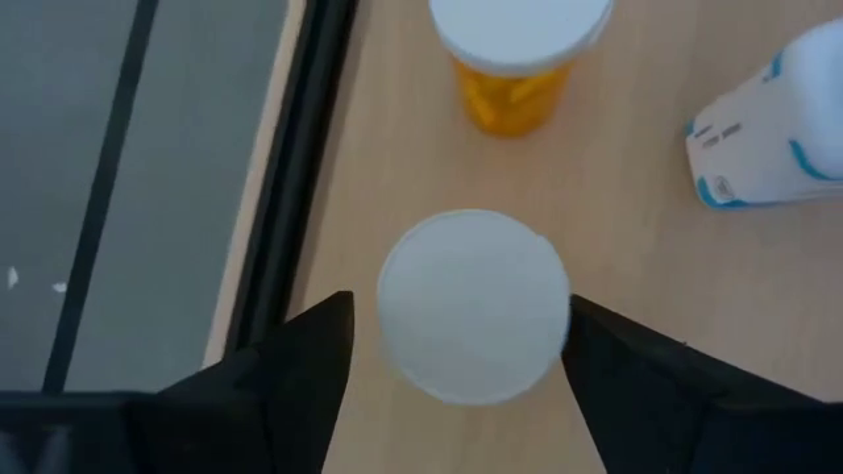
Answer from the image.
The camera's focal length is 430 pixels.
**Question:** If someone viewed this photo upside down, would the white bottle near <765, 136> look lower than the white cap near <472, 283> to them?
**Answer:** yes

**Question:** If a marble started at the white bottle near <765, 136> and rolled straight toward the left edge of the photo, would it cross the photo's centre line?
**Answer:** yes

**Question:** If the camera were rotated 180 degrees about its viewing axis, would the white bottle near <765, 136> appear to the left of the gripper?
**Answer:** yes

